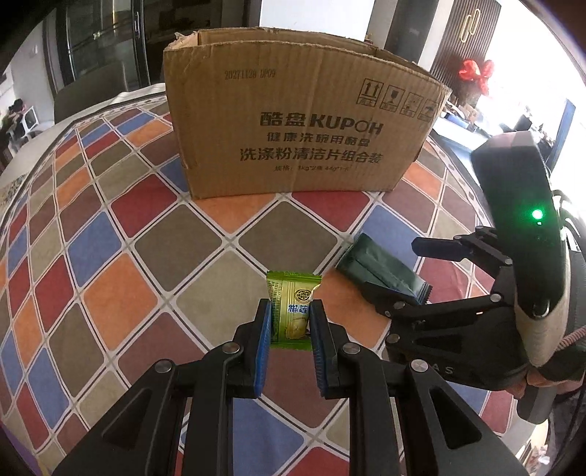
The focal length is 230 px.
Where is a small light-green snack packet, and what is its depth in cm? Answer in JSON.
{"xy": [289, 290], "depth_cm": 11.8}
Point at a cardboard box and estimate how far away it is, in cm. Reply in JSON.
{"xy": [271, 110], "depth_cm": 13.8}
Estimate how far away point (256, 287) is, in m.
0.173
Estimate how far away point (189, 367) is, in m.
0.068
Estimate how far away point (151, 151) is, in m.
0.250
